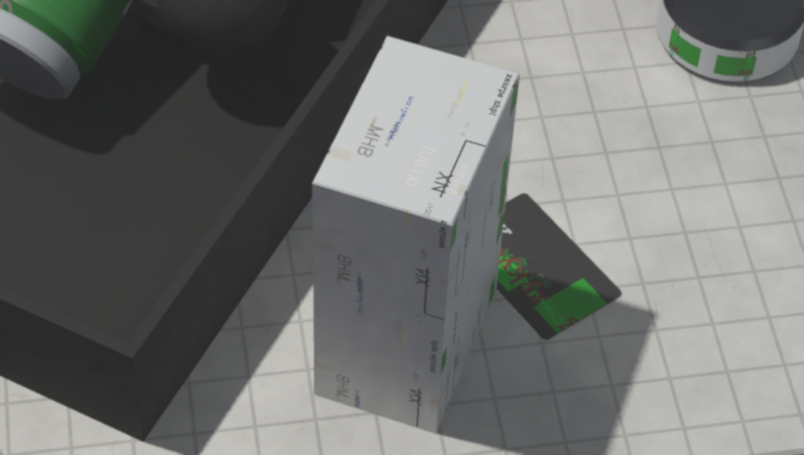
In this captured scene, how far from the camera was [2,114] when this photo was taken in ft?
3.820

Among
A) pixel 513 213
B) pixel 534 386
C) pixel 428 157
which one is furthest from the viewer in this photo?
pixel 513 213

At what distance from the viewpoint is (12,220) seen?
111.8cm

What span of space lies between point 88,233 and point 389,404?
0.653ft

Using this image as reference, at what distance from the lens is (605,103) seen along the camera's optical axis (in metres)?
1.187

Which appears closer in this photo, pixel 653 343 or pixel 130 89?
pixel 653 343

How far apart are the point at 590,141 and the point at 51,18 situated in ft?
1.016

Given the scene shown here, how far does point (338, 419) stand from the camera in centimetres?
104.9

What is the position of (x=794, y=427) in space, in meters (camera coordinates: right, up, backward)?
(0.201, -0.102, -1.054)

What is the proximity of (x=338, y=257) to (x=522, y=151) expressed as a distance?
0.234 m

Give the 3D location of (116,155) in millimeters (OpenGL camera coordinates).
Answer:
(-160, 40, -1148)

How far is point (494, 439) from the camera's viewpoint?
3.425ft

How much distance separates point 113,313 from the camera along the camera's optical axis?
1082 mm

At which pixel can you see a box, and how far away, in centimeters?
(410, 230), 92.3 centimeters

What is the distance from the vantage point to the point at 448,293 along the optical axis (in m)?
0.955

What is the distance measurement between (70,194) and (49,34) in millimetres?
93

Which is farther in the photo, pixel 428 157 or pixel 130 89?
pixel 130 89

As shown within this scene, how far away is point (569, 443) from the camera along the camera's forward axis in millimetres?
1044
